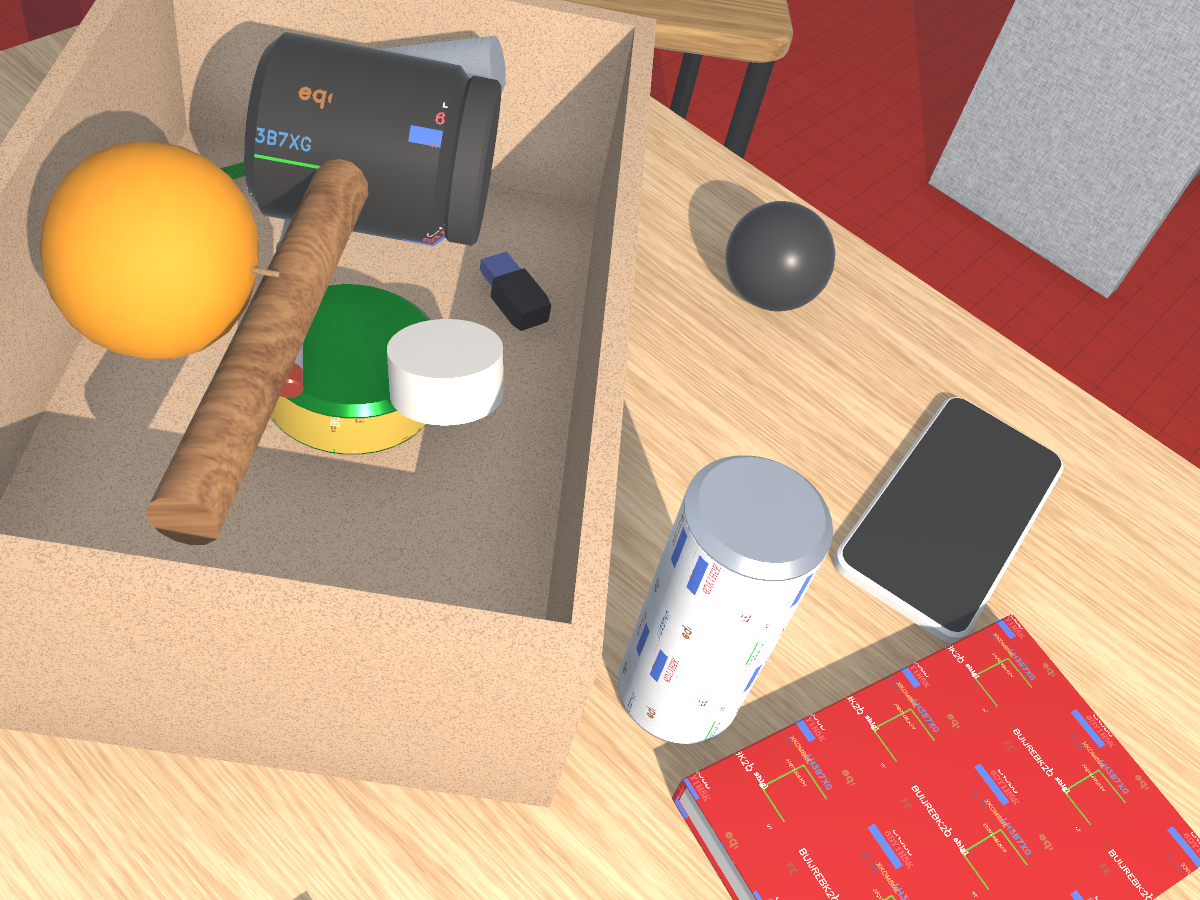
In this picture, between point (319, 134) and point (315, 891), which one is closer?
point (315, 891)

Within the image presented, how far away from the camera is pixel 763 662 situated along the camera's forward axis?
460mm

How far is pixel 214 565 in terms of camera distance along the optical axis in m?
0.512

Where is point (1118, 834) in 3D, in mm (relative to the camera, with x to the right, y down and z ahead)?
(210, 156, 487)

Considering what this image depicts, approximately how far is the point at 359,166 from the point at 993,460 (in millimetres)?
349

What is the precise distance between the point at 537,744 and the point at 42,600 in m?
0.173

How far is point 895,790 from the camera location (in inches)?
18.99

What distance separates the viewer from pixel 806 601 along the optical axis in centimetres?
55.7

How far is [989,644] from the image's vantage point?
1.756 feet

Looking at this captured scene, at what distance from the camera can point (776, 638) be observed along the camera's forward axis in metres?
0.445

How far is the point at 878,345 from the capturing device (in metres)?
0.676

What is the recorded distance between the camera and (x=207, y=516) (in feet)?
1.311

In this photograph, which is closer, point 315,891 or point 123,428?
point 315,891

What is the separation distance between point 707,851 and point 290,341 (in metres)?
0.256

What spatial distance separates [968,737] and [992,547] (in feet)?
0.382

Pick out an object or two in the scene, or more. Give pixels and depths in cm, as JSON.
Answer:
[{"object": "can", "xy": [722, 595], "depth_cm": 41.2}, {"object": "cylinder", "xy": [445, 371], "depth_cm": 50.9}]

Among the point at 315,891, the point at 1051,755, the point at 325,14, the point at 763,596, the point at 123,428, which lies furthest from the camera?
the point at 325,14

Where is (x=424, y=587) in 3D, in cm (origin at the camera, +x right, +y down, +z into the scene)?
(-7.6, 6.0, 52.3)
